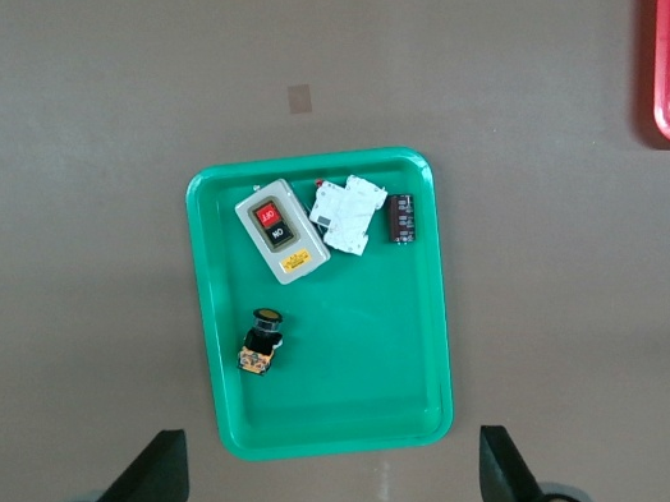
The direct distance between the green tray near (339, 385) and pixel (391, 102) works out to 32.3 cm.
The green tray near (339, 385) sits 57.4 cm from the camera.
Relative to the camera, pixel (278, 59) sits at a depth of 53.4 cm.
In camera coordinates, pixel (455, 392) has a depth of 56.7 cm.
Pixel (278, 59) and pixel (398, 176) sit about 18.0 cm from each other.
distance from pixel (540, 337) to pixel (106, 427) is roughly 51.9 cm
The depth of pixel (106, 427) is 60.2 cm.
